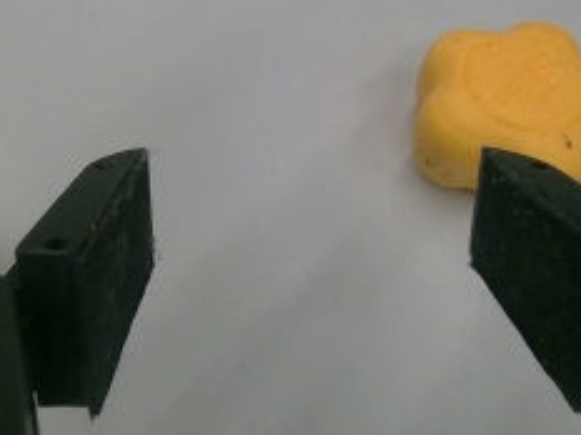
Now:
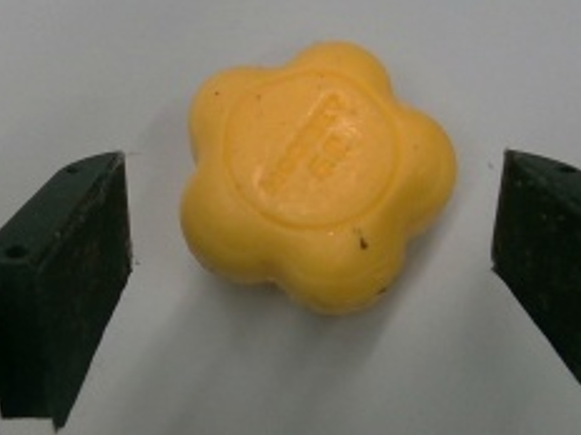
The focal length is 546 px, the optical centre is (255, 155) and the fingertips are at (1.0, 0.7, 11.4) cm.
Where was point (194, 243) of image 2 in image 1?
[430, 137]
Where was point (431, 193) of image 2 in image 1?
out of view
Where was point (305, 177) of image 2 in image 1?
[524, 99]
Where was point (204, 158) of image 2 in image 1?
[445, 79]
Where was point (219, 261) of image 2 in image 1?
[450, 150]
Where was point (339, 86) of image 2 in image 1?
[547, 47]
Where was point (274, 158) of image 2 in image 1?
[501, 84]
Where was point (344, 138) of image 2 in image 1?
[552, 79]
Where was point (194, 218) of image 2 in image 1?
[438, 115]
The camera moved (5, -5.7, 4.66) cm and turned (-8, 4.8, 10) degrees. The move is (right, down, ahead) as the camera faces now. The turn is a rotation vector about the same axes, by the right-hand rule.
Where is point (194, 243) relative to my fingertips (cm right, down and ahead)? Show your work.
In image 1: (430, 137)
Lens distortion: small
With the camera's turn undone = (430, 137) rotated by (8, -4.8, -10) degrees = (371, 35)
Parallax in y = 35 − 243 = -208 px
Pixels from centre = 35 − 155 = -120 px
Depth = (focal length × move down − pixels from centre × move ahead) / parallax = (546 × (-5.7) − (-120) × 4.66) / (-208) = (-3112.2 − (-559.2)) / (-208) = -2553 / (-208) = 12.3 cm
Right of the camera = (x − centre x) × depth / focal length = (194 − 255) × 12.3 / 546 = -1.4 cm
Down from the camera = (y − centre y) × depth / focal length = (243 − 155) × 12.3 / 546 = 2.0 cm
Offset = (right, down, depth) − fingertips = (-1.4, 2.0, 12.3) − (1.0, 0.7, 11.4) = (-2.4, 1.3, 0.9) cm
If I closed now, would that point be between the fingertips? maybe
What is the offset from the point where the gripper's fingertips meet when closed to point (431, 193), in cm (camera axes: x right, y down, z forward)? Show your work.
In image 1: out of view, so can't triangulate
Estimated depth ≈ 12.0 cm
Right of the camera = (x − centre x) × depth / focal length = (431 − 255) × 12.0 / 546 = 3.9 cm
Down from the camera = (y − centre y) × depth / focal length = (193 − 155) × 12.0 / 546 = 0.8 cm
Offset = (right, down, depth) − fingertips = (3.9, 0.8, 12.0) − (1.0, 0.7, 11.4) = (2.9, 0.1, 0.6) cm
If I closed now, would that point be between the fingertips? maybe
